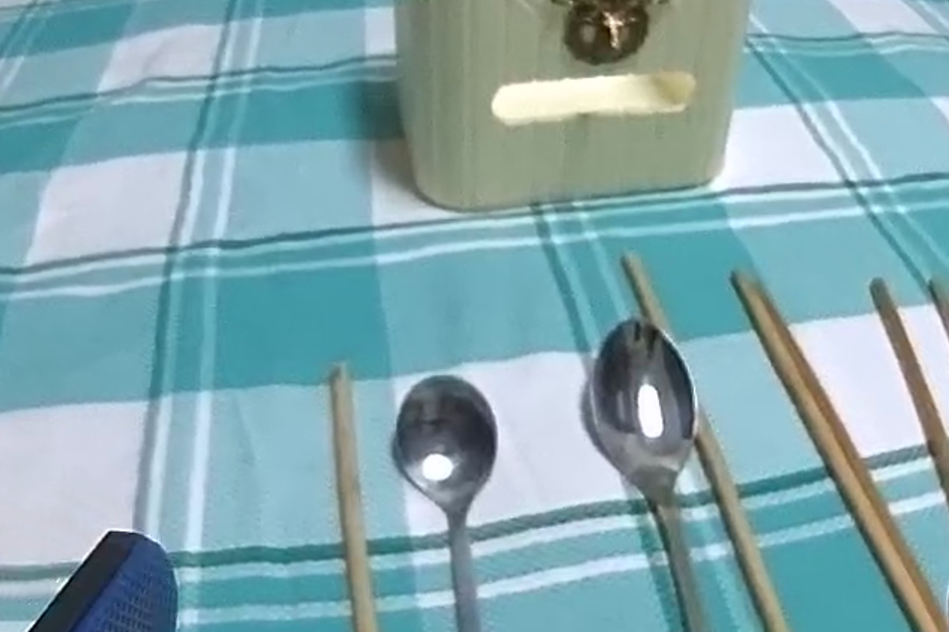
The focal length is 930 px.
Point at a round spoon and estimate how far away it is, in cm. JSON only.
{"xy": [643, 407], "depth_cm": 32.7}
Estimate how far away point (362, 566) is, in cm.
28.6
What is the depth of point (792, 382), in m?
0.36
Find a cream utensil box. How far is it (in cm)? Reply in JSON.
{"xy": [568, 20], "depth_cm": 38.6}
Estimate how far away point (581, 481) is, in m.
0.32
